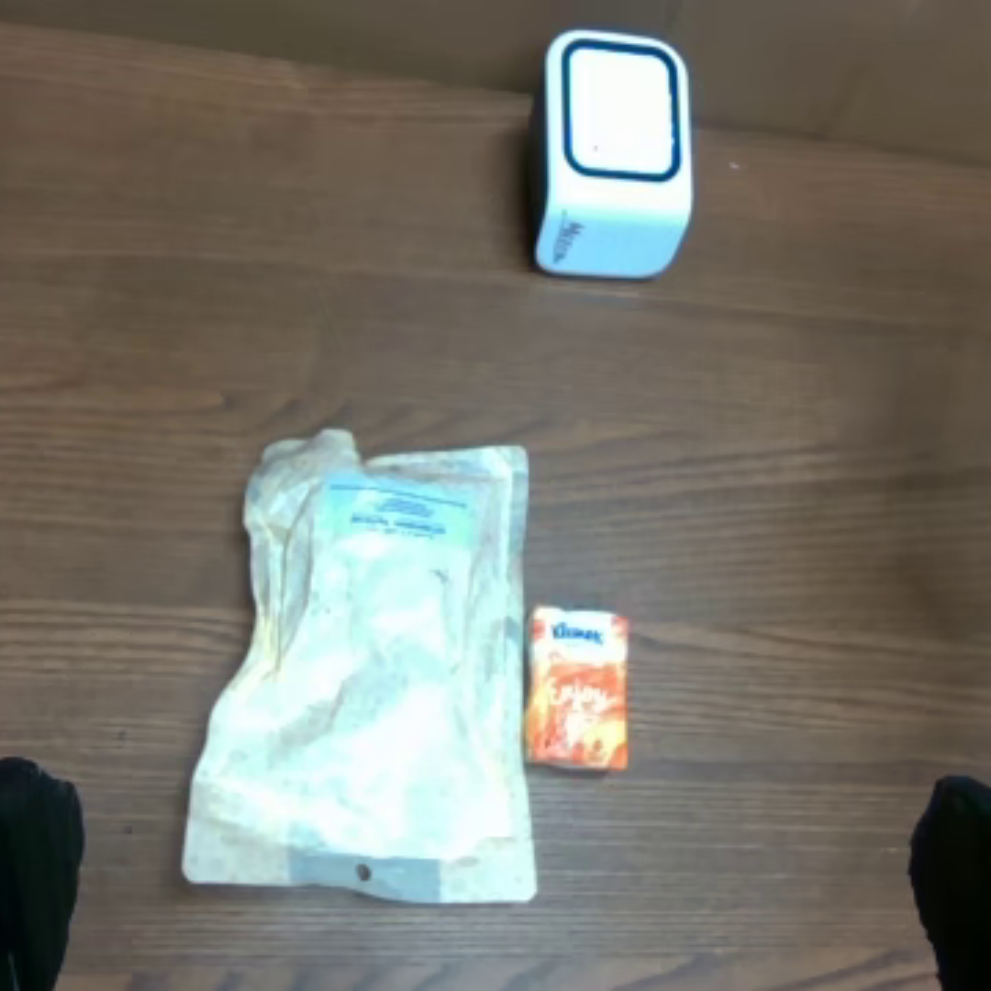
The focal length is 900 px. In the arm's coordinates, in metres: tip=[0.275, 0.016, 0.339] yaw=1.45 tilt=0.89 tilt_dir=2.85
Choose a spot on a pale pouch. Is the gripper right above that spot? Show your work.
Pale pouch: pixel (359, 785)
Going straight down, the gripper lands at: (331, 873)
Gap right in the picture ≈ 0.010 m
Gap up in the picture ≈ 0.036 m
Picture right, in the arm's axes = (cos(yaw), sin(yaw)) = (cos(1.45), sin(1.45)) = (0.121, 0.993)
Picture up, in the arm's axes = (-sin(yaw), cos(yaw)) = (-0.993, 0.121)
Move = gap right * picture right + gap up * picture up = 0.010 * (0.121, 0.993) + 0.036 * (-0.993, 0.121) = (-0.035, 0.014) m
Target = tip + move = (0.275, 0.016) + (-0.035, 0.014) = (0.240, 0.030) m
Length of the move = sqrt((-0.035)^2 + 0.014^2) = 0.038 m
Lined up (within 0.02 m)? 0.038 >= 0.02, so no
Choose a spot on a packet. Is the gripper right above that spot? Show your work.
Packet: pixel (579, 637)
Going straight down, the gripper lands at: (331, 873)
Gap right in the picture ≈ 0.113 m
Gap up in the picture ≈ 0.110 m
Picture right, in the arm's axes = (cos(yaw), sin(yaw)) = (cos(1.45), sin(1.45)) = (0.121, 0.993)
Picture up, in the arm's axes = (-sin(yaw), cos(yaw)) = (-0.993, 0.121)
Move = gap right * picture right + gap up * picture up = 0.113 * (0.121, 0.993) + 0.110 * (-0.993, 0.121) = (-0.096, 0.126) m
Target = tip + move = (0.275, 0.016) + (-0.096, 0.126) = (0.179, 0.142) m
Length of the move = sqrt((-0.096)^2 + 0.126^2) = 0.158 m
Lined up (within 0.02 m)? 0.158 >= 0.02, so no
